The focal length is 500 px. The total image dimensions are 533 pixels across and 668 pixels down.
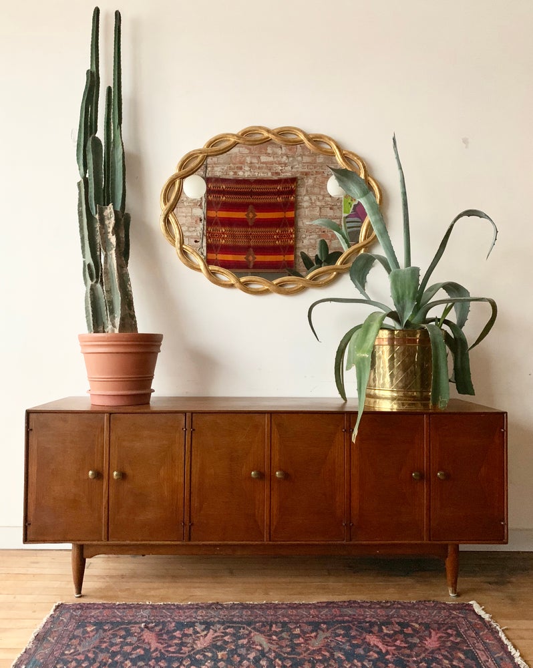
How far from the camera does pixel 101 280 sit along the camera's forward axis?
2.06 metres

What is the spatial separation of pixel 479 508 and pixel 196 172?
1.76m

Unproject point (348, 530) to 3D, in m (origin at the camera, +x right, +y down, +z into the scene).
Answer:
(0.28, 0.69, 1.76)

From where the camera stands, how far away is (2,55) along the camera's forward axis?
227 centimetres

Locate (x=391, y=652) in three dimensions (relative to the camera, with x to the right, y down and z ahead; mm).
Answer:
(357, 915, 1446)

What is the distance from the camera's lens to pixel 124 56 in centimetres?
227

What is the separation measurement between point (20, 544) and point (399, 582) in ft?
5.28

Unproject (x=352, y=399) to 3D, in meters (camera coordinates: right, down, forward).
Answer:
(0.37, 0.28, 2.18)

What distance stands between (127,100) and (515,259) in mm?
1893

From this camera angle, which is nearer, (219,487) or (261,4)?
(219,487)

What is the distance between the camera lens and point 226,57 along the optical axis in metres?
2.29

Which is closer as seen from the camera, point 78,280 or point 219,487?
point 219,487

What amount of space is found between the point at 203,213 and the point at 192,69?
0.67 metres

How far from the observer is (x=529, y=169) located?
7.52ft

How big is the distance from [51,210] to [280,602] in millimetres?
1863

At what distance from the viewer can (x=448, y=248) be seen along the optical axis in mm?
2273

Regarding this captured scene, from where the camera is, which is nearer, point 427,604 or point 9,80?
point 427,604

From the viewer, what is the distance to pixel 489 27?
2.30 m

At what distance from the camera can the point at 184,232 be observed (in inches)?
88.2

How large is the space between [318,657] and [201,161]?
6.30 ft

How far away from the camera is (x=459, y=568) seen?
80.8 inches
